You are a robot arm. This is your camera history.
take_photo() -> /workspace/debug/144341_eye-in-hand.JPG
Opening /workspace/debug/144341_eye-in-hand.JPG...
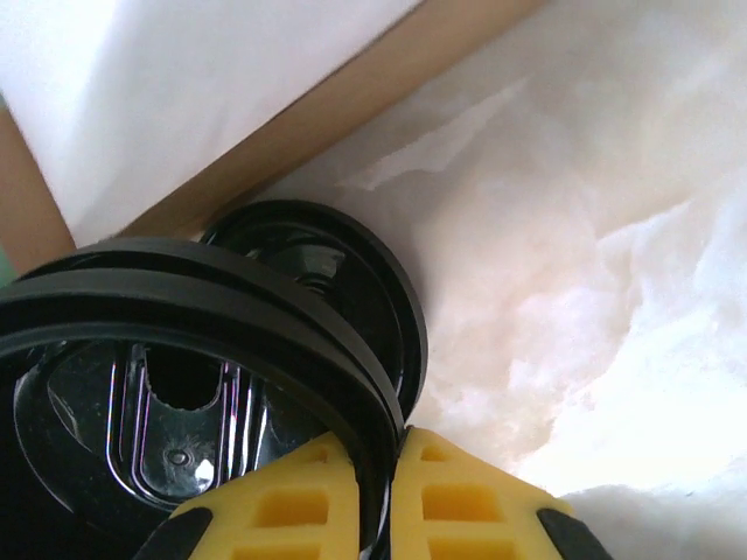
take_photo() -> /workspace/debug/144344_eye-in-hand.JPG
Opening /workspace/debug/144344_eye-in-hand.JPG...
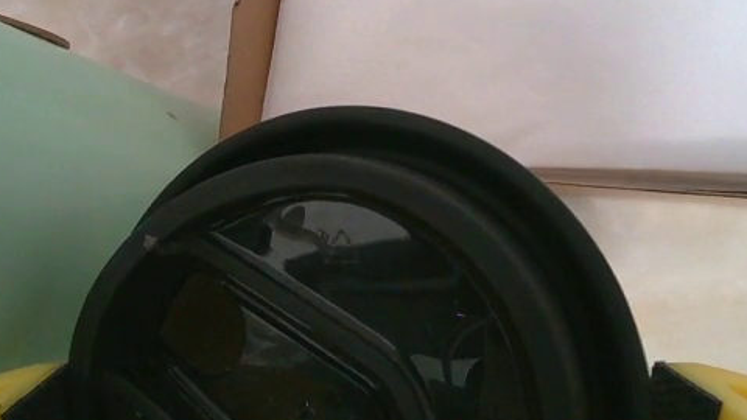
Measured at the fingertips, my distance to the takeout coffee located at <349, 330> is 0.02 m.
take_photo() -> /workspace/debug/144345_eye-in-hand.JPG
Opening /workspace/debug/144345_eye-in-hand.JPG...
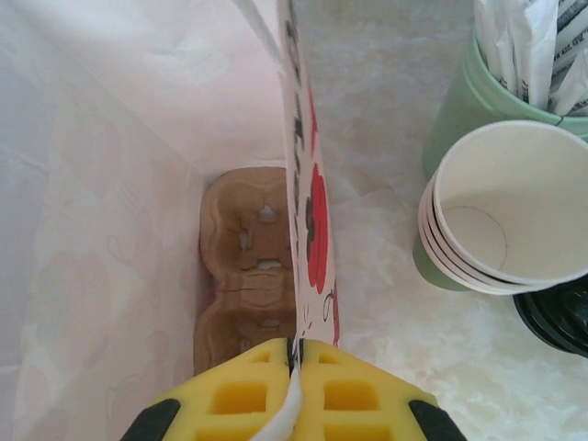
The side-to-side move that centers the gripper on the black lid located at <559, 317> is 0.19 m right.
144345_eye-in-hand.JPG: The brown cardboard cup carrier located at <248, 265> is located 0.22 m from the end effector's fingertips.
